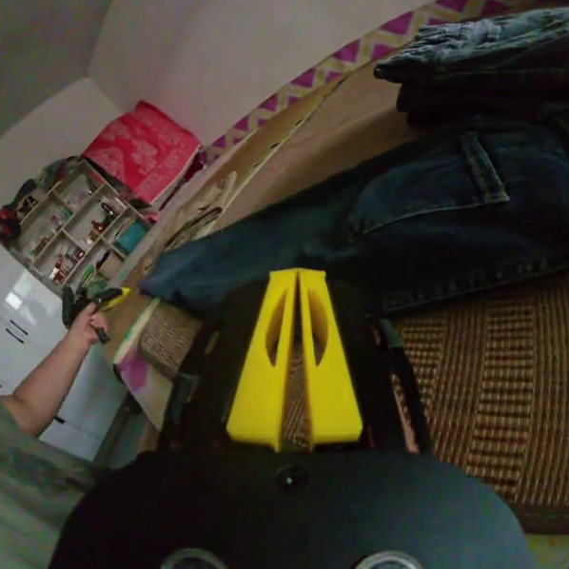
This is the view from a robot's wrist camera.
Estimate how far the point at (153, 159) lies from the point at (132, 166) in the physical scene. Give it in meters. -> Roughly 0.238 meters.
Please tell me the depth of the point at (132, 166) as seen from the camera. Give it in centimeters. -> Roughly 245.6 centimeters.
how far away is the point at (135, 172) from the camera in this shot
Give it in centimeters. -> Roughly 247.7 centimeters.
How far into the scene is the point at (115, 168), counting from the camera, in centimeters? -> Roughly 237.5 centimeters.
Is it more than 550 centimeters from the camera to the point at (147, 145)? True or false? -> False.
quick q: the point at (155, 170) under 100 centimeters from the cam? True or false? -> False.
